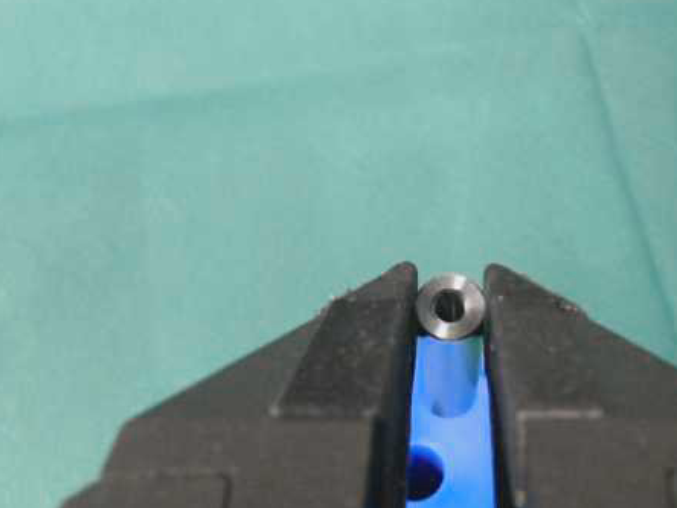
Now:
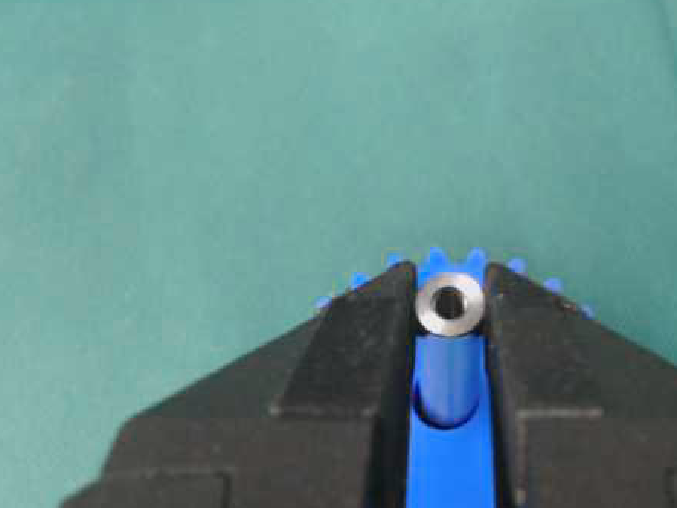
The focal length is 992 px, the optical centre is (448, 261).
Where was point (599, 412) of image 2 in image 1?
on the gripper
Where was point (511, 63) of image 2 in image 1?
[478, 176]
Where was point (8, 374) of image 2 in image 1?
[34, 456]
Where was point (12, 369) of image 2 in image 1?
[38, 452]
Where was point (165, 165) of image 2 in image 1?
[174, 268]
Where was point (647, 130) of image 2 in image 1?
[596, 235]
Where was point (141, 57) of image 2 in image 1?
[152, 172]
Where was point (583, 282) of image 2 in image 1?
hidden
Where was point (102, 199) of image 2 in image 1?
[118, 299]
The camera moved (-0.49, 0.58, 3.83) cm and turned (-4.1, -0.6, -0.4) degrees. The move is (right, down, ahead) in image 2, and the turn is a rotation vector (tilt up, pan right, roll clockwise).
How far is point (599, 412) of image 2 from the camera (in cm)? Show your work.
In image 1: it moves with the camera, so can't triangulate
Depth by eye ≈ 9.7 cm
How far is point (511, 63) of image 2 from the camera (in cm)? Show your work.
In image 1: (478, 176)
Lens distortion: small
With the camera's turn undone = (478, 176) rotated by (4.1, 0.6, 0.4) degrees = (490, 104)
Disparity in y = 104 - 63 = 41 px
Pixels from centre = 104 - 261 = -157 px
Depth = (focal length × move down - pixels from centre × move ahead) / disparity = (992 × 0.58 - (-157) × 3.83) / 41 = (575.36 - (-601.31)) / 41 = 1176.67 / 41 = 28.7 cm
